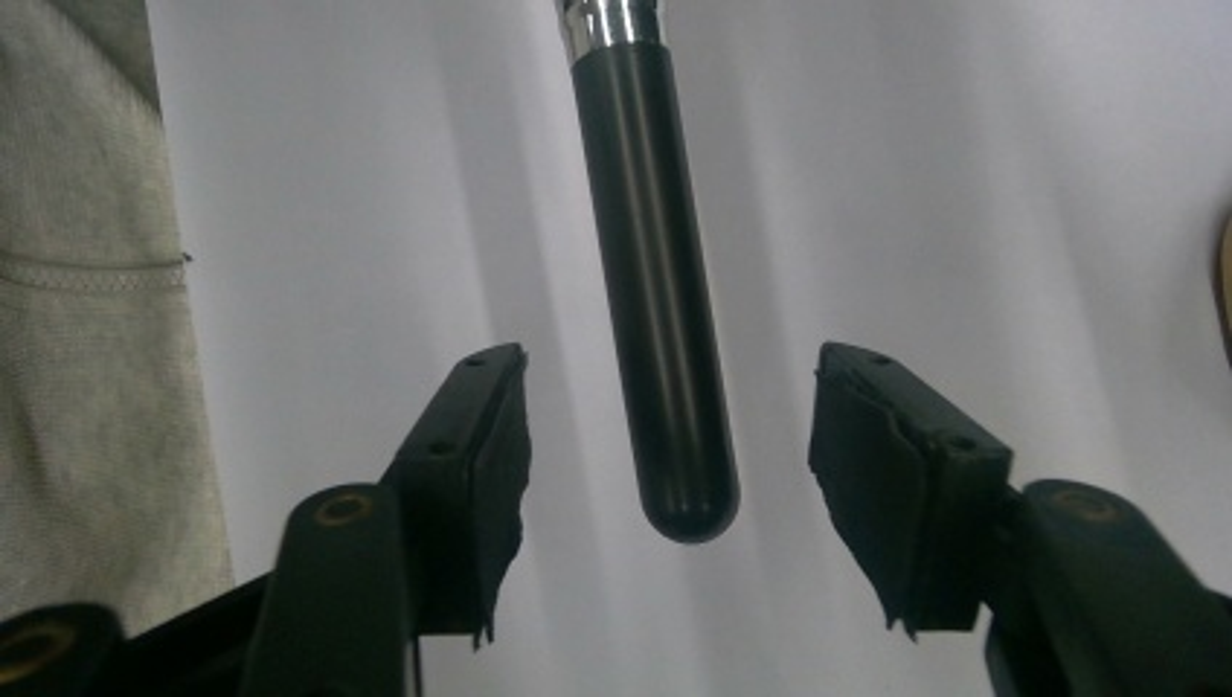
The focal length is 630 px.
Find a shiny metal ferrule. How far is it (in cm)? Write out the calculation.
Pixel: (608, 30)
Endpoints: (565, 33), (661, 33)
Size in the image = 661 - 565 = 96 px
Physical size ≈ 1.5 cm
Distance from the camera = focal length × physical size / size in the image = 630 × 1.5 / 96 = 9.8 cm
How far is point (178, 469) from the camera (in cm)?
21.1
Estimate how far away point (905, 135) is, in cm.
17.8
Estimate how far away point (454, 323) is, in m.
0.182
